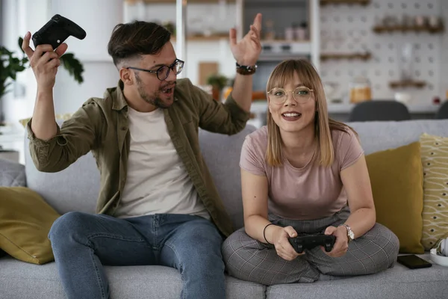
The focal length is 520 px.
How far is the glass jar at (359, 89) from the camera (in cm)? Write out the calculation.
Opposite edges: (360, 75), (360, 102)
Real span: about 26.1 cm
Span in the image = 102 - 75 = 27 px
Distance = focal length * real span / span in the image = 520 * 26.1 / 27 = 502.7 cm
